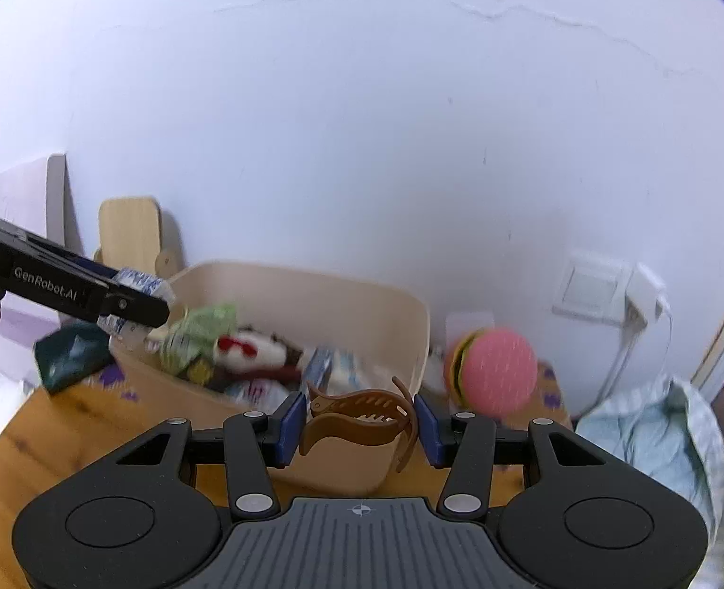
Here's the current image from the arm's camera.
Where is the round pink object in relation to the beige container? The round pink object is to the right of the beige container.
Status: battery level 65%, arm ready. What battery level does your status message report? 65%
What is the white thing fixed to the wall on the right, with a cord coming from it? It is a wall outlet or switch plate with a white plug in it.
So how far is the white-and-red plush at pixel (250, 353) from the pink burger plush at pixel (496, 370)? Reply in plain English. A straight line from the white-and-red plush at pixel (250, 353) to the pink burger plush at pixel (496, 370) would be 23 centimeters long.
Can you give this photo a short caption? Robot gripper holding a brown clip near a filled bin
